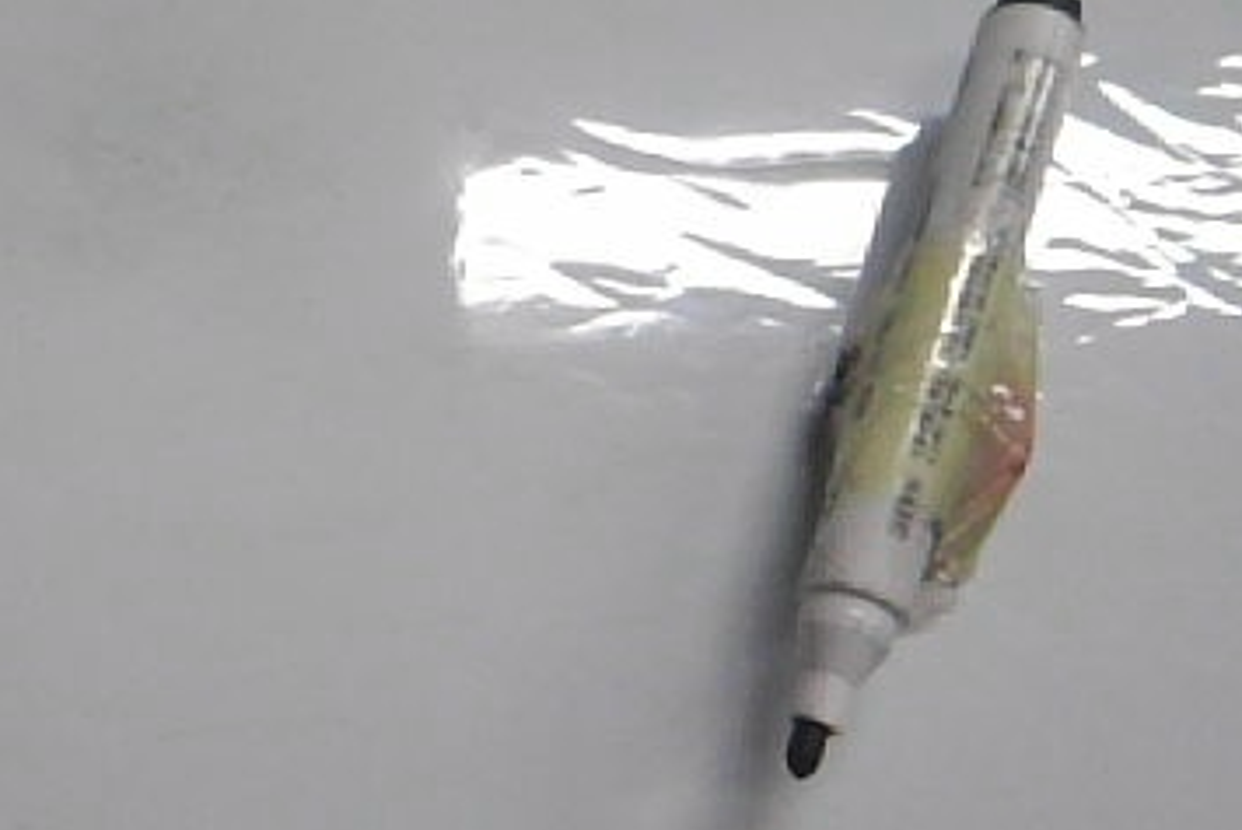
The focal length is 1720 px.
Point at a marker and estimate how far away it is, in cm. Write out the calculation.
Position in the image: (935, 386)
Edge pixels: (843, 364), (1033, 396)
Apparent size = √((1033 - 843)² + (396 - 364)²) = 193 px
True size ≈ 2.7 cm
Distance from the camera = focal length · true size / apparent size = 1720 · 2.7 / 193 = 24.1 cm
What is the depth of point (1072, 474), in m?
0.266
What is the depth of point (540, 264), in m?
0.274
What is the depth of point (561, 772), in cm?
25.0
